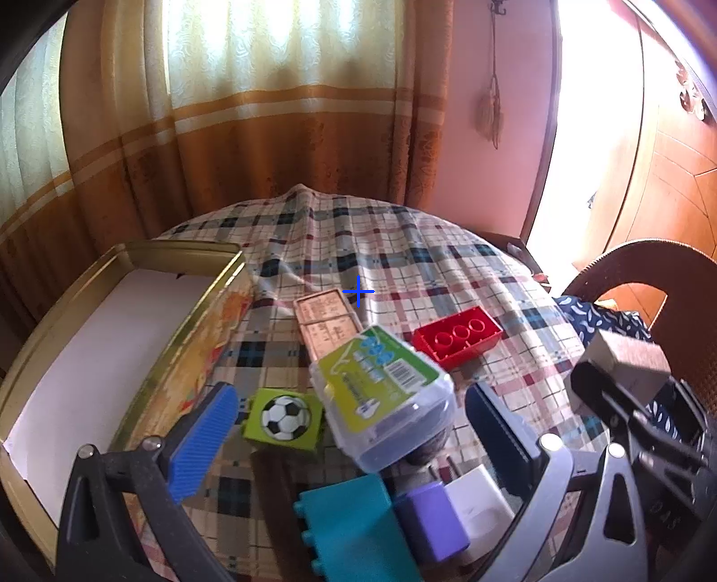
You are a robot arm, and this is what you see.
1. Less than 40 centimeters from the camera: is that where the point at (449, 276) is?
Yes
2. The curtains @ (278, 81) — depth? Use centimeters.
About 44.4 centimeters
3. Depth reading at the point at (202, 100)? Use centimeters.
About 41.6 centimeters
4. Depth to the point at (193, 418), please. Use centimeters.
About 7.7 centimeters
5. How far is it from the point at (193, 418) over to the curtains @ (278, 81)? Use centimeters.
About 66.4 centimeters
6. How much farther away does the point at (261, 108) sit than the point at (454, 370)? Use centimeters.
About 27.2 centimeters
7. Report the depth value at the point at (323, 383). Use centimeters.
About 13.6 centimeters
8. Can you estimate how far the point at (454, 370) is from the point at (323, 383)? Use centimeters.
About 10.0 centimeters
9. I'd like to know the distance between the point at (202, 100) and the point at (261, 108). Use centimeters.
About 14.6 centimeters
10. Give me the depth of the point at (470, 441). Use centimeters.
About 14.3 centimeters
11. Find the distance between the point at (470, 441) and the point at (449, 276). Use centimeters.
About 16.2 centimeters
